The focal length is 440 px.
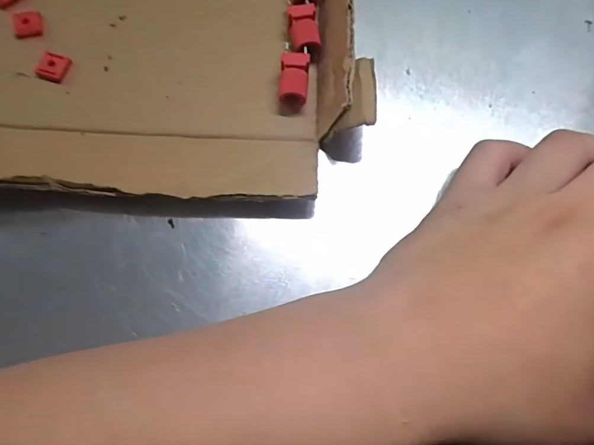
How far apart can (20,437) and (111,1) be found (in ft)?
0.677

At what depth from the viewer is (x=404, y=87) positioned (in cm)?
42.7

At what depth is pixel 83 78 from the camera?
219 mm

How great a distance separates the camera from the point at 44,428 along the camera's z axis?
0.170 metres

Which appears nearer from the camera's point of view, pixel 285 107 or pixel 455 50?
pixel 285 107

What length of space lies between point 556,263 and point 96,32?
230mm

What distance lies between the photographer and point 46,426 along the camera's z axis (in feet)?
0.565

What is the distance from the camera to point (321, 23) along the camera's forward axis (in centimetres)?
22.3

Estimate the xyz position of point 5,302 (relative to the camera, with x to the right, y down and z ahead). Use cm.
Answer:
(-15.7, 4.3, 23.6)

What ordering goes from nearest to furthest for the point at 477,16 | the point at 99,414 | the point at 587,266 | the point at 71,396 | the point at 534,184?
1. the point at 587,266
2. the point at 534,184
3. the point at 71,396
4. the point at 99,414
5. the point at 477,16

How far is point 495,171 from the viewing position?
0.184 metres

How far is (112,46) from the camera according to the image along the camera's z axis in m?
0.227

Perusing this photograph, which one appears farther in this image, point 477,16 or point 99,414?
point 477,16

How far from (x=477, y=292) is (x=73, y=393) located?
175mm

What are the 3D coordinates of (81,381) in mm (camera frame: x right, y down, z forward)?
(-99, 73, 202)

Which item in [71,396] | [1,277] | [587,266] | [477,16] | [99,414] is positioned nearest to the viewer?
[587,266]

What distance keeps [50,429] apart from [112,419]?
54 mm

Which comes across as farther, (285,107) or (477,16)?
(477,16)

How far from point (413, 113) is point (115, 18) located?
0.302 m

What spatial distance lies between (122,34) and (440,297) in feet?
0.674

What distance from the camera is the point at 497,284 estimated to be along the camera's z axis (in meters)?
0.138

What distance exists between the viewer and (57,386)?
0.182m

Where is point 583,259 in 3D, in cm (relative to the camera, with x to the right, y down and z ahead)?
(9.1, 1.2, 13.9)
